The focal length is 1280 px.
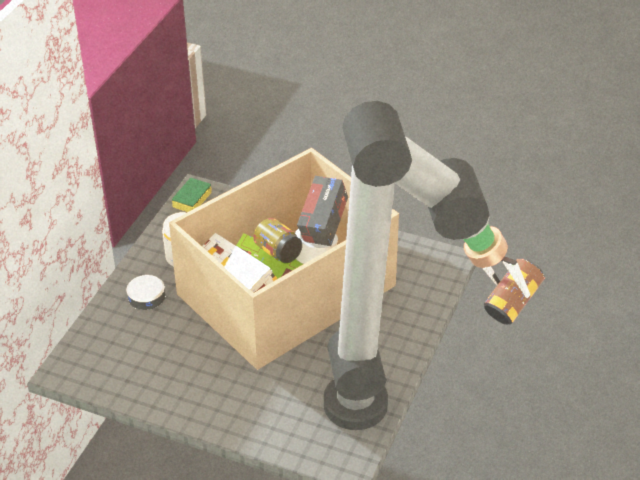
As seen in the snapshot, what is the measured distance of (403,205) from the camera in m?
4.529

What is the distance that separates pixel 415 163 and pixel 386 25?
3.252 metres

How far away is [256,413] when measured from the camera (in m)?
2.663

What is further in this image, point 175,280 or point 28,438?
point 28,438

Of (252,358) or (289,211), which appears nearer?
(252,358)

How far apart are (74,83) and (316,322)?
0.885 m

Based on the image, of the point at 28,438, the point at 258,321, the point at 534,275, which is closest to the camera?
the point at 534,275

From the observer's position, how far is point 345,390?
8.370 feet

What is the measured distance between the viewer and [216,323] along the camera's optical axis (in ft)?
9.238

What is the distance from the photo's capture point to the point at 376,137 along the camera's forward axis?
84.30 inches

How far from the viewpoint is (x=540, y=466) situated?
3.686 metres

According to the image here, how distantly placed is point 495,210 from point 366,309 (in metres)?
2.157

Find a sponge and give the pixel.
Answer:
[191,195]

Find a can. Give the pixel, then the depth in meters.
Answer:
(146, 292), 2.878 meters

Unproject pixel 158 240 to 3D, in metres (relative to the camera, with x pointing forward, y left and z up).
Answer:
(3.056, 0.385, -0.001)

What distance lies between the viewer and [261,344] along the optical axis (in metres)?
2.711

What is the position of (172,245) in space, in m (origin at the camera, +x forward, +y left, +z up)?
(2.815, 0.324, -0.012)

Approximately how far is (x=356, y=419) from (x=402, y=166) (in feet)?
2.140

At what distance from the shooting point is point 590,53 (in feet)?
17.098
